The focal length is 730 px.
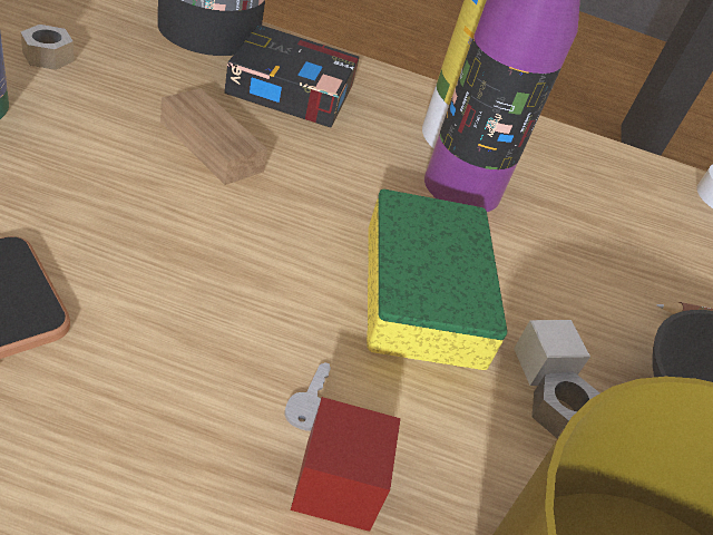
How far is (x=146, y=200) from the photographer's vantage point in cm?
46.5

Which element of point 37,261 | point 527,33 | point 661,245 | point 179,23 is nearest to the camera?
point 37,261

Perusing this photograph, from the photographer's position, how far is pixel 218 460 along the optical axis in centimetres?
34.7

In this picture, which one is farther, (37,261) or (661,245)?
(661,245)

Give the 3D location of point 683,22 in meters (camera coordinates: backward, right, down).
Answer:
(-2.316, 1.031, -0.771)

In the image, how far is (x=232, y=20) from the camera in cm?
59.2

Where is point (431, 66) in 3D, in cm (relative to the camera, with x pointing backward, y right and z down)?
(-266.7, 27.3, -73.1)

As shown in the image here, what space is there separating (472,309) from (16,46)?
0.40 metres

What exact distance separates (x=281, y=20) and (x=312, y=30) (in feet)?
0.39

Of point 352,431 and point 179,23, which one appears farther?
point 179,23

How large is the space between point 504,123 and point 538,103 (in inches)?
0.99

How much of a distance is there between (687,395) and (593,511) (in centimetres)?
8.5

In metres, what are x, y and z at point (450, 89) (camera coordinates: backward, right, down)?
(-0.548, 0.070, -0.133)

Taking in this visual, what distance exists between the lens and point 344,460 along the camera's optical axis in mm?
318

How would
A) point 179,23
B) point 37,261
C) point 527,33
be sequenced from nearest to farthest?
point 37,261 → point 527,33 → point 179,23

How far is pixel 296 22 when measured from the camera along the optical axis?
267.8 cm

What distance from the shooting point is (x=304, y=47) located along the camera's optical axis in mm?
593

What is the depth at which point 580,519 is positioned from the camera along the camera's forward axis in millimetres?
363

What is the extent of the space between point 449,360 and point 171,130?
25.9 centimetres

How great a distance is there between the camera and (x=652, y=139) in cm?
240.9

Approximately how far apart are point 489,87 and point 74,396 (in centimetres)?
30.4

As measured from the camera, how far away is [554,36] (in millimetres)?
439

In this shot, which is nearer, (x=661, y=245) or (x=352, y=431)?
(x=352, y=431)
